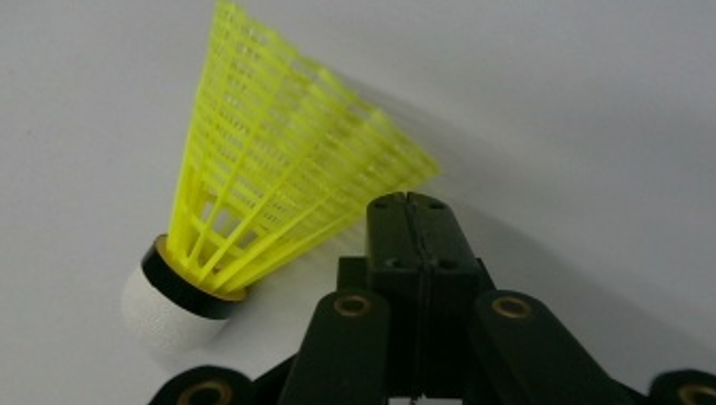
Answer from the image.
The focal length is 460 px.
Relative to the camera, the surface at (x=559, y=69) sits at a depth of 133mm.
The surface at (x=369, y=24) has a depth from the camera of 157mm.
Measured from the camera, the surface at (x=316, y=24) is 163mm away.
